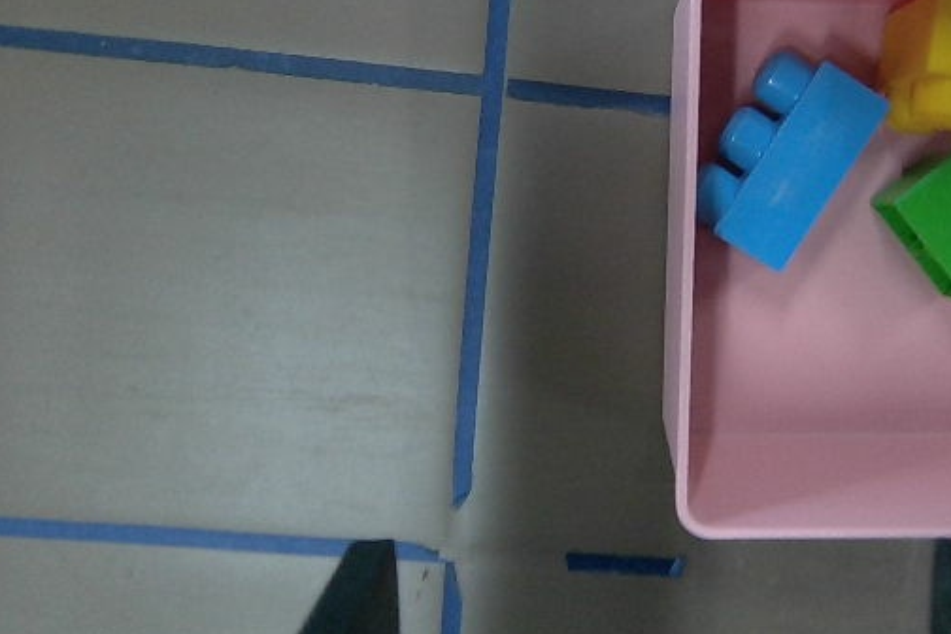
What's the spacing between the jaw tips and the box at (685, 251)? Tell me briefly.
The gap from the gripper tips to the box at (685, 251) is around 7.4 inches.

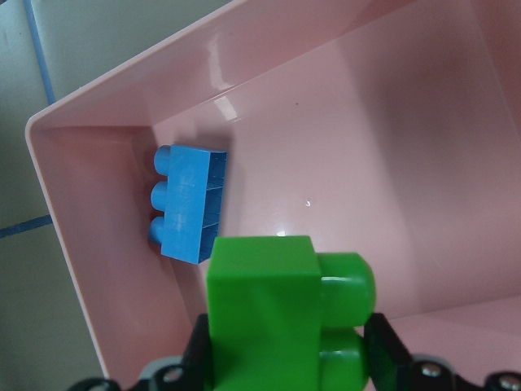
What's the spacing between the jaw tips and the green block at (269, 310)? Tell me briefly.
The gap from the gripper tips to the green block at (269, 310) is around 1.5 inches.

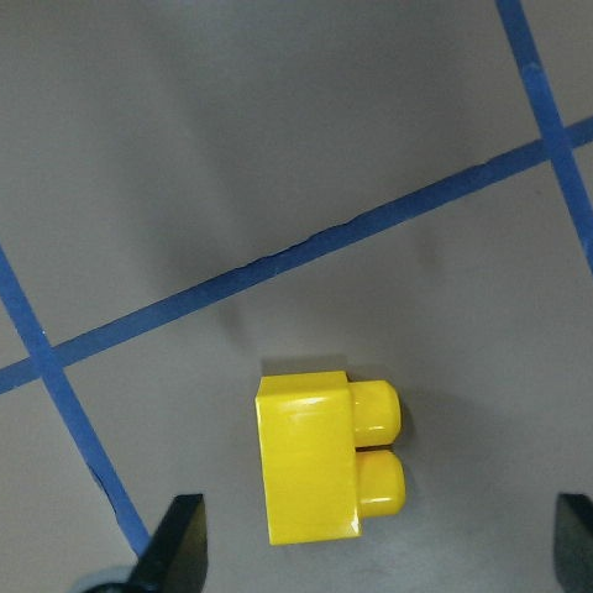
What's the spacing between the jaw tips and the yellow block at (313, 458)? Tell me briefly.
The gap from the gripper tips to the yellow block at (313, 458) is around 2.6 inches.

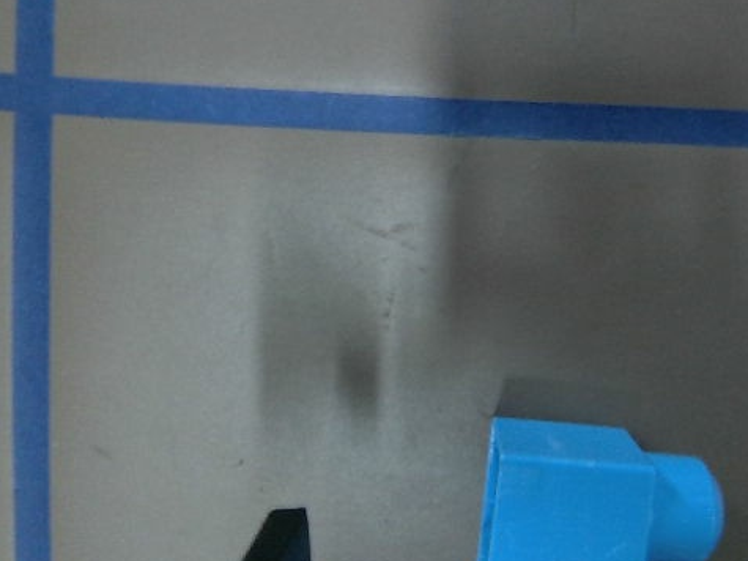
What's the spacing between the jaw tips and the block at (588, 530)? Tell me briefly.
The gap from the gripper tips to the block at (588, 530) is around 0.8 inches.

